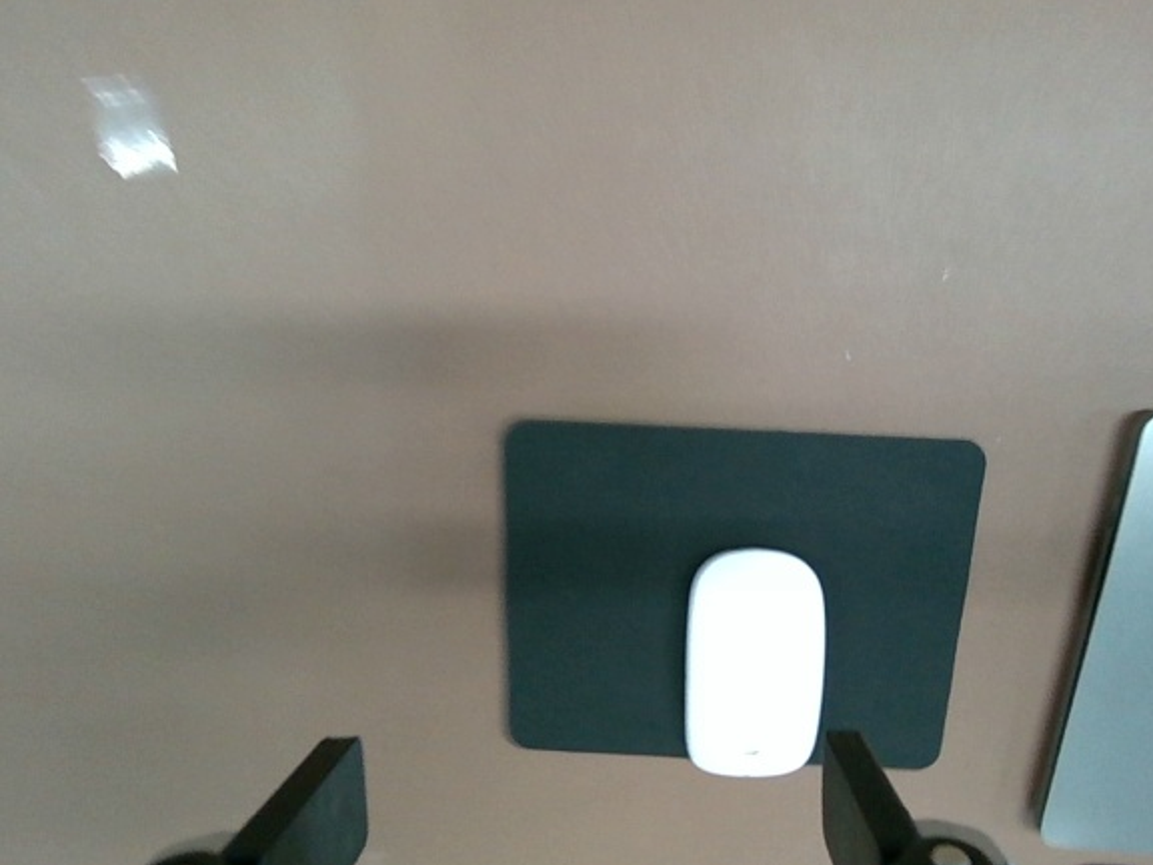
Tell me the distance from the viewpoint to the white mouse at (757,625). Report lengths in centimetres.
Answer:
33.8 centimetres
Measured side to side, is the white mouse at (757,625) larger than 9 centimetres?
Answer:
No
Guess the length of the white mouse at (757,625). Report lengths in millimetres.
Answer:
108 millimetres
